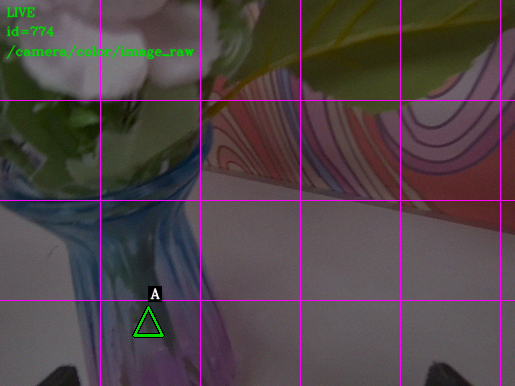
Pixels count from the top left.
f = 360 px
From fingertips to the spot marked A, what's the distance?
5 inches
